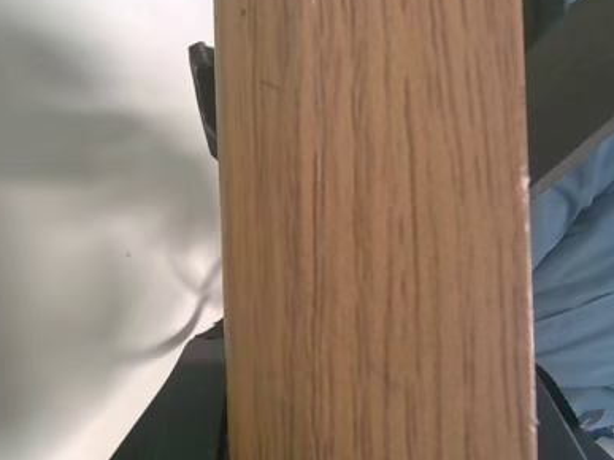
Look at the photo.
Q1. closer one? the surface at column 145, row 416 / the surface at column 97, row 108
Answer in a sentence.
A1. For the surface at column 145, row 416 versus the surface at column 97, row 108, closer to the camera is the surface at column 145, row 416.

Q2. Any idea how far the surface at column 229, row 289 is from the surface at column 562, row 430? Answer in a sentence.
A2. The distance of the surface at column 229, row 289 from the surface at column 562, row 430 is about 0.041 metres.

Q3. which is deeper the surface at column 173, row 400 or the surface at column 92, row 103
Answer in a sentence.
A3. Comparing the surface at column 92, row 103 and the surface at column 173, row 400, the more distant object is the surface at column 92, row 103.

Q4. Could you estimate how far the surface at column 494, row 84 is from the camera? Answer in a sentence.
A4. The camera sees the surface at column 494, row 84 at a depth of 0.061 metres.

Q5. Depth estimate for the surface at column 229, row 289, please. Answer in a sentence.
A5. The camera depth at the surface at column 229, row 289 is 0.063 metres.

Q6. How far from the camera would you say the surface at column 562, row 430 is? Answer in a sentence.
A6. The picture puts the surface at column 562, row 430 at a depth of 0.069 metres.

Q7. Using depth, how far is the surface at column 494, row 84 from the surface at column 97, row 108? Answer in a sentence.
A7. In the real scene, the surface at column 494, row 84 and the surface at column 97, row 108 are separated by 0.185 metres, point to point.

